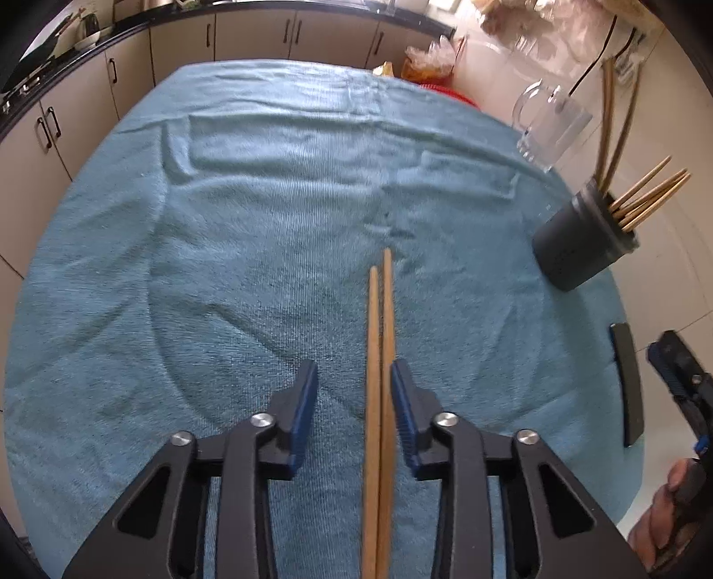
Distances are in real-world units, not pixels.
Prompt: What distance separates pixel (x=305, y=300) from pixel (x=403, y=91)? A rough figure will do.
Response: 38 cm

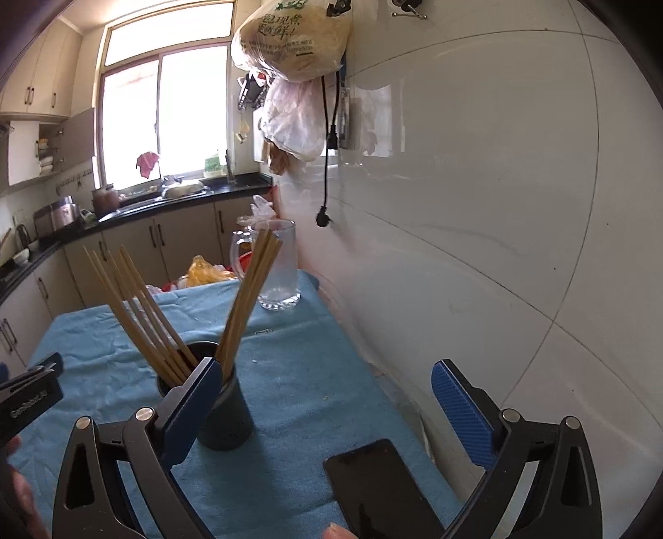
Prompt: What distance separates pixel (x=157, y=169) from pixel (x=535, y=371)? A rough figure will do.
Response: 215 cm

